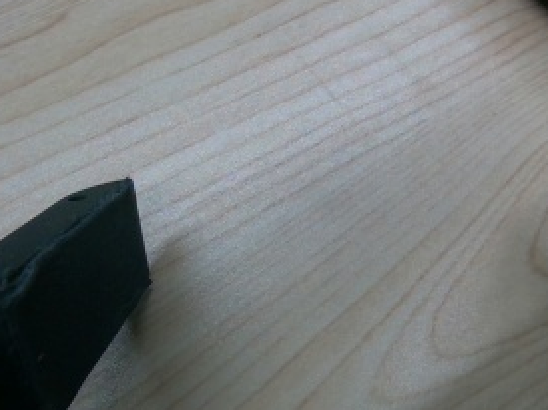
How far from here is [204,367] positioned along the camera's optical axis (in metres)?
0.093

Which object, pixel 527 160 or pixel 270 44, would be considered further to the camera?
pixel 270 44

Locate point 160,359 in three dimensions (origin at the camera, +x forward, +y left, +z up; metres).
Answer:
(0.095, 0.024, -0.033)

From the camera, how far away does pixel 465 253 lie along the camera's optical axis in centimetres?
9.6

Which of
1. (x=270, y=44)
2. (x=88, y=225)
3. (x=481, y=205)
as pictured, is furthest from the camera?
(x=270, y=44)

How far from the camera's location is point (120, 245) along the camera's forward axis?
3.21 inches

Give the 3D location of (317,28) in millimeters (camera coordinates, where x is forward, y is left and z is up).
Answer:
(125, -13, 51)

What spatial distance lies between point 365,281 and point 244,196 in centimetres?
3.6

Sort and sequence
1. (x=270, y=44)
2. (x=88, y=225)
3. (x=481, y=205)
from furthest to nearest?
(x=270, y=44), (x=481, y=205), (x=88, y=225)

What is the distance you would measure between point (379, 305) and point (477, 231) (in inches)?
1.17

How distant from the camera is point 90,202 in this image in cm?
7.9

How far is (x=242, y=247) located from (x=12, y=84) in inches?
3.10

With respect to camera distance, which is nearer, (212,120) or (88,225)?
(88,225)

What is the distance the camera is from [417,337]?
0.090m

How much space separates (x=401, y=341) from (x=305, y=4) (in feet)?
0.323

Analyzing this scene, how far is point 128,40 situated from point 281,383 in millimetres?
101

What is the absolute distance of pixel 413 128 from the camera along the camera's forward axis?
0.360ft

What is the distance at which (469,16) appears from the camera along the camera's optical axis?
4.81 inches

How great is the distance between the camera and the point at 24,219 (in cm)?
11.0

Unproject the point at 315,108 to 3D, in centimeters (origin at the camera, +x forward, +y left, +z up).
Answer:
(11.5, -1.1, 2.6)

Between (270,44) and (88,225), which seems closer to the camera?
(88,225)

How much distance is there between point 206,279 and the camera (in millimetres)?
100

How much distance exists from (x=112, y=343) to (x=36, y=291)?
40 millimetres
